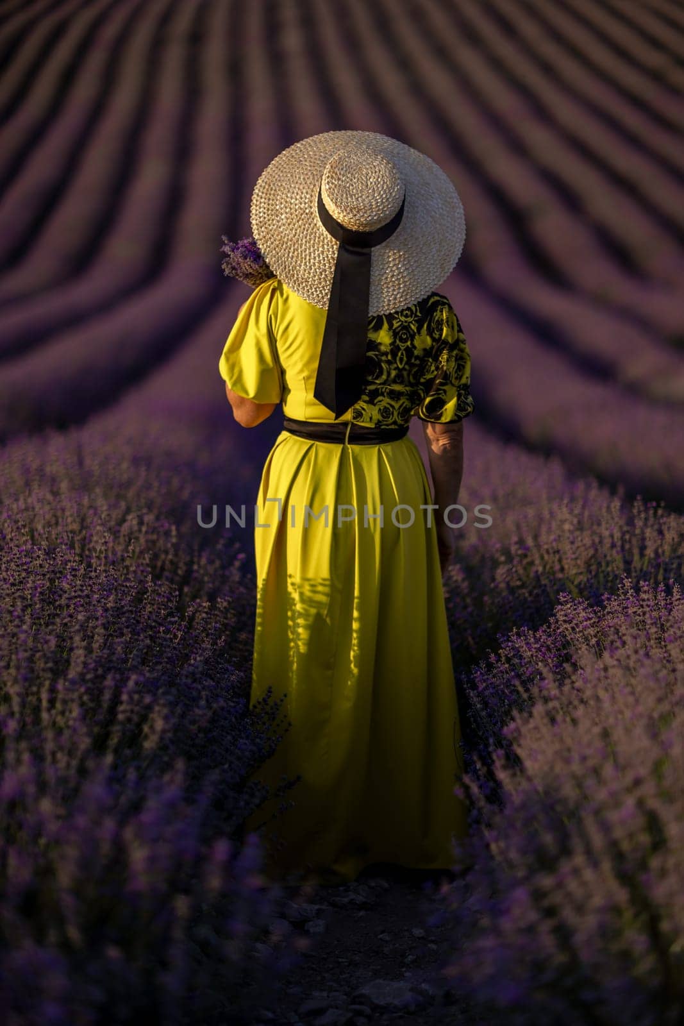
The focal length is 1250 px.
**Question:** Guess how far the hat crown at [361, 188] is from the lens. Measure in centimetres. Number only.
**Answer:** 258.4

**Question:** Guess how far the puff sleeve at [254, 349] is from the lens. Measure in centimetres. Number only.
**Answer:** 277.9

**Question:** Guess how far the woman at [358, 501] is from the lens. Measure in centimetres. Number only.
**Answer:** 285.4

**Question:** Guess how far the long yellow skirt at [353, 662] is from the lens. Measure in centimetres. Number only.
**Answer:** 287.6

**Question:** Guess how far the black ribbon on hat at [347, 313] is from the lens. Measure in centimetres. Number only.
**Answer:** 266.1

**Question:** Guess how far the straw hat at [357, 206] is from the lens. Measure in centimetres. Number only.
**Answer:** 258.7

